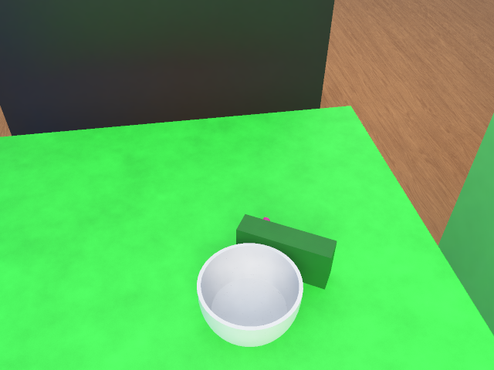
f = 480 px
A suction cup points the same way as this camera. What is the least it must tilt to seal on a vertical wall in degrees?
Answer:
42
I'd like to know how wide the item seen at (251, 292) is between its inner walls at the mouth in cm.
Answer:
10.4
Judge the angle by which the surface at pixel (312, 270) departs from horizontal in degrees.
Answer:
90
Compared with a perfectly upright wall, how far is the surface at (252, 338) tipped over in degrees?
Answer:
4
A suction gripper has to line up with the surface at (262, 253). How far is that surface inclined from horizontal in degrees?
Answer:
88
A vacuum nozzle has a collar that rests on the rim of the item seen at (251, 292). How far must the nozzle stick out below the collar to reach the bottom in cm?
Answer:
4.8
